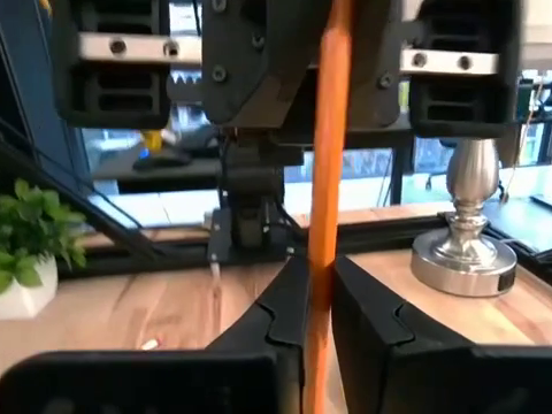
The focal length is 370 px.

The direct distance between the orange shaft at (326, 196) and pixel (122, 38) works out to 9.4 cm.
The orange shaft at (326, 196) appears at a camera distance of 9.8 cm.
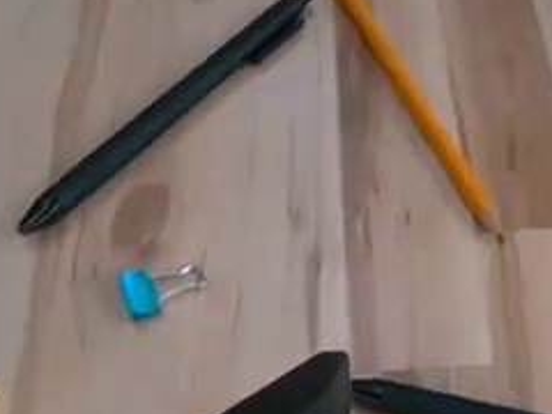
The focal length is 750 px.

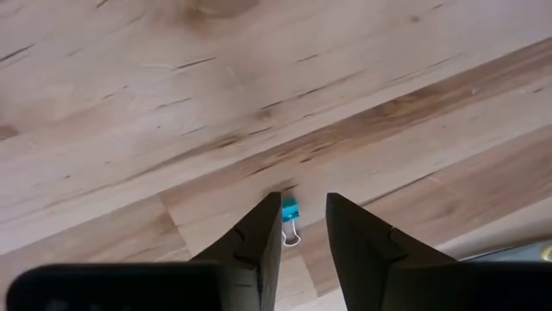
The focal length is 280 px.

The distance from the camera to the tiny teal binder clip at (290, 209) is 13.5 cm.
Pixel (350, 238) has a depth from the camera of 8.1 cm.
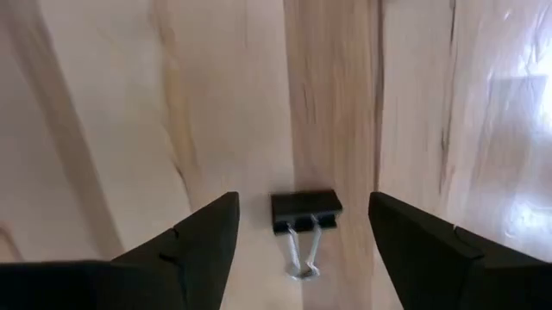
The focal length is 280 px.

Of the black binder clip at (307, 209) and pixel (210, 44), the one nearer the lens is pixel (210, 44).
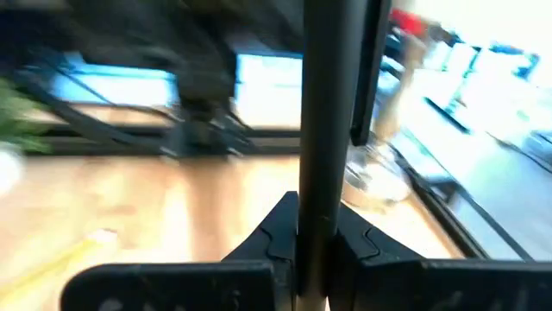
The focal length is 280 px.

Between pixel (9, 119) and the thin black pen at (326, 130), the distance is 45.1 cm.
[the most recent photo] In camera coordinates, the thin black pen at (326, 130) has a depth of 6.0 cm.
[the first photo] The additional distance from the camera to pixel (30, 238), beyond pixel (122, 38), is 29.3 cm.
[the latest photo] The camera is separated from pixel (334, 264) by 7.6 cm.
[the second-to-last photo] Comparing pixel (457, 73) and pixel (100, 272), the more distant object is pixel (457, 73).
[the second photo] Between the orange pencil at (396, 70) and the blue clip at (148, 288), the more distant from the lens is the orange pencil.
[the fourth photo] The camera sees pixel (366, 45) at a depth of 12.1 cm.
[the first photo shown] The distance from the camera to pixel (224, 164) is 49.1 cm.
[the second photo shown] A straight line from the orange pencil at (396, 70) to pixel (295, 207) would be 7.5 cm long.
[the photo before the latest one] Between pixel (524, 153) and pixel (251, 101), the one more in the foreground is pixel (251, 101).
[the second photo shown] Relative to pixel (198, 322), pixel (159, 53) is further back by 7.0 cm.
